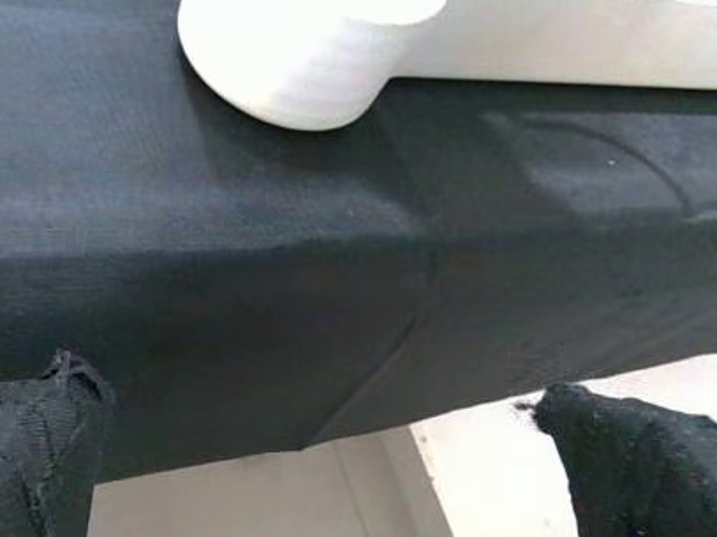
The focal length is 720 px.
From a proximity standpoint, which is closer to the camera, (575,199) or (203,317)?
(203,317)

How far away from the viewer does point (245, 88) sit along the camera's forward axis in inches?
8.28

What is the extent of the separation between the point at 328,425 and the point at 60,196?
180 mm

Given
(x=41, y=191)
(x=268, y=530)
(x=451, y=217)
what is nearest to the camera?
(x=41, y=191)

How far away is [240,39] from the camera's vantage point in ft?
0.657

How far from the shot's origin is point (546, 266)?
28.2 centimetres

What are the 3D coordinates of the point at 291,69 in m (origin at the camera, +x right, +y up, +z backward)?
(-0.019, 0.055, -0.203)

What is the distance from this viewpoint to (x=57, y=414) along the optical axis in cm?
7.9

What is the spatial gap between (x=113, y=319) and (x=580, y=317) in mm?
222

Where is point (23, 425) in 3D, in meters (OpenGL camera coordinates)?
(-0.036, -0.017, -0.073)

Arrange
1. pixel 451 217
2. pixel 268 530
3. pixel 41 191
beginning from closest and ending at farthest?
pixel 41 191
pixel 451 217
pixel 268 530

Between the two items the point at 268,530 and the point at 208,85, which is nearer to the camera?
the point at 208,85

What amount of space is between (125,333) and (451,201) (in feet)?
0.376

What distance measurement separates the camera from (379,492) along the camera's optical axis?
2.993 feet

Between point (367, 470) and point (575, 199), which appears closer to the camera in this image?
point (575, 199)

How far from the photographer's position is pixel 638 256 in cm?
31.1

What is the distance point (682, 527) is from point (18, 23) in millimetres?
203

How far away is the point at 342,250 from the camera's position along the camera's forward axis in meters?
0.215

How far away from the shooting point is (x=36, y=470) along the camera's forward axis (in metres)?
0.072

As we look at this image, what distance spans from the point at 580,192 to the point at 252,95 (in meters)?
0.136

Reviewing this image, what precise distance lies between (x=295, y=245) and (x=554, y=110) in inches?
5.89

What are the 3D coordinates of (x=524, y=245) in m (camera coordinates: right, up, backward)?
(0.058, 0.008, -0.262)

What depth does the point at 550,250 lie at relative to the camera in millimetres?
274
